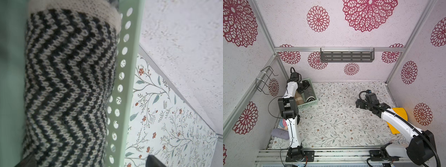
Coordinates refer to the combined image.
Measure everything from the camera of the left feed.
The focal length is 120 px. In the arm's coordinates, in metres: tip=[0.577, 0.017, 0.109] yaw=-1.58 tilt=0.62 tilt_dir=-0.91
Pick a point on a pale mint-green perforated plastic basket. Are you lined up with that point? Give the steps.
Pale mint-green perforated plastic basket: at (130, 67)
Spot straight below the gripper: (90, 156)
Error right in the picture ≈ 0.049 m
Error up in the picture ≈ 0.074 m
Picture right, in the arm's axes = (cos(yaw), sin(yaw)) = (cos(-1.58), sin(-1.58)) = (-0.009, -1.000)
Picture up, in the arm's axes = (-sin(yaw), cos(yaw)) = (1.000, -0.009)
Move = error right × picture right + error up × picture up = 0.049 × (-0.009, -1.000) + 0.074 × (1.000, -0.009) = (0.074, -0.050) m
Target = tip + move = (0.577, 0.017) + (0.074, -0.050) = (0.651, -0.033) m
Length of the move = √(0.074² + (-0.050)²) = 0.089 m
Lined up (within 0.02 m)? 0.089 ≥ 0.02, so no
